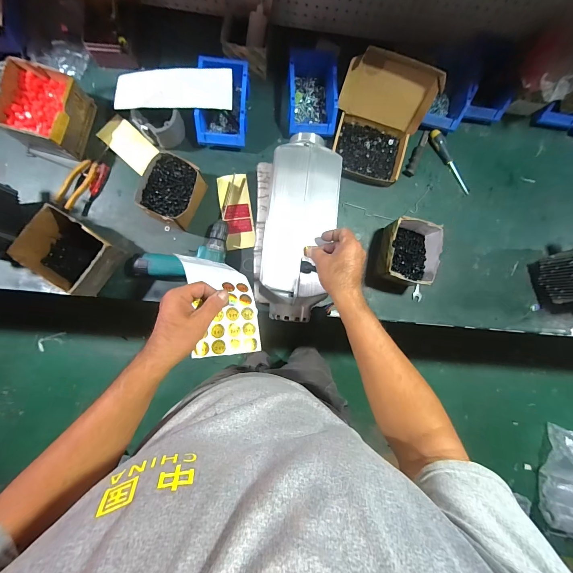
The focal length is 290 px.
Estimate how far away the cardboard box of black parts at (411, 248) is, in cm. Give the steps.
Opposite edges: (414, 217), (401, 283)
Real span ≈ 16.5 cm
Apparent span = √((414 − 401)² + (283 − 217)²) = 67 px
Depth = focal length × real span ÷ apparent span = 290 × 16.5 ÷ 67 = 71.4 cm
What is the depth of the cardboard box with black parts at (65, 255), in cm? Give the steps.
Opposite edges: (24, 226), (105, 284)
Real span ≈ 21.8 cm
Apparent span = √((105 − 24)² + (284 − 226)²) = 100 px
Depth = focal length × real span ÷ apparent span = 290 × 21.8 ÷ 100 = 63.2 cm
